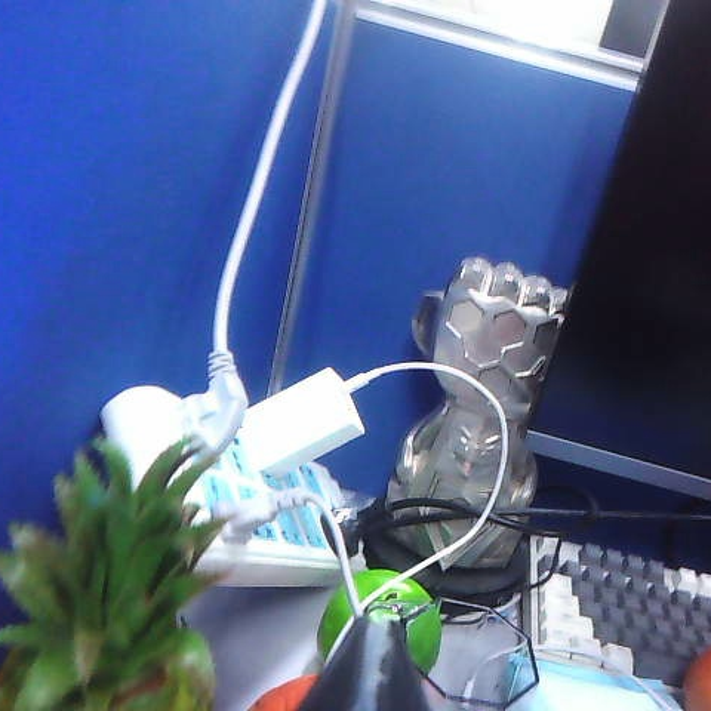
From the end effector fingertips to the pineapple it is 0.212 m.
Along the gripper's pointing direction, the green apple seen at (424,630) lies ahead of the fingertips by 0.230 m.
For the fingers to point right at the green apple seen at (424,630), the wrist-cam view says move down.
